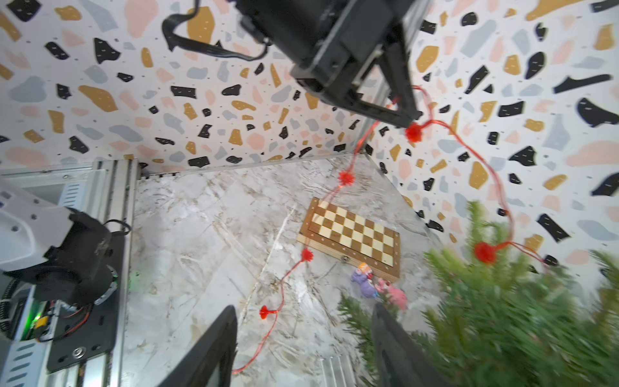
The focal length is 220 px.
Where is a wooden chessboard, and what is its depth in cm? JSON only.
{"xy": [336, 231], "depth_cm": 51.6}
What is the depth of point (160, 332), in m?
0.348
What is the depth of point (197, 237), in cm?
46.3
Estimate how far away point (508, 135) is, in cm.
47.0
